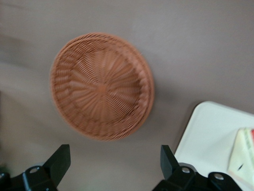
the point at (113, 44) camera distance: 38.8 cm
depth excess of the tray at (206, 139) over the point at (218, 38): 6.4 cm
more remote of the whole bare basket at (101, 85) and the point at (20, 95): the point at (20, 95)
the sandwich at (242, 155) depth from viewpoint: 40.3 cm
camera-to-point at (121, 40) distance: 36.7 cm
